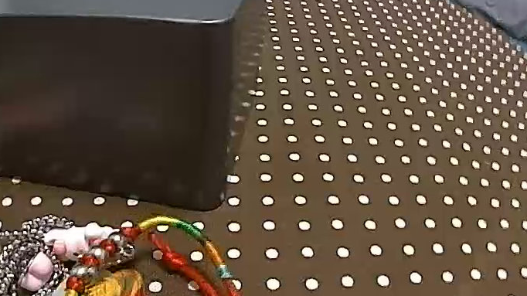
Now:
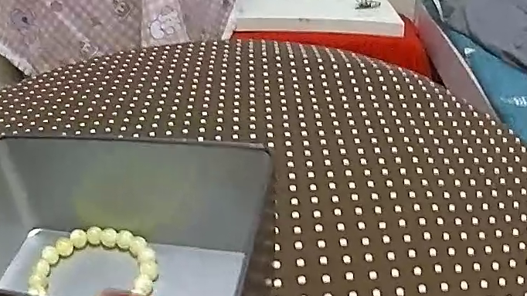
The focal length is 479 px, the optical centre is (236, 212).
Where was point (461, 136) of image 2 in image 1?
[438, 19]
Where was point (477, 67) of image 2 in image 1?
hidden
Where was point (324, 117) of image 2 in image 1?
out of view
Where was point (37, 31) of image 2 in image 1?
out of view
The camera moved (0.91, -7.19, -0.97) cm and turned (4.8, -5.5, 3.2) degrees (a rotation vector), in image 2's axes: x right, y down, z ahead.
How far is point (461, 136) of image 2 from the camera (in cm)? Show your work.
Same point in image 1: (438, 19)
Lens distortion: too large to triangulate
Estimated depth ~ 31.9 cm
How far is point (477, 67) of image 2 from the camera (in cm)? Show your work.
Same point in image 1: hidden, so can't triangulate
Estimated depth ~ 107.9 cm
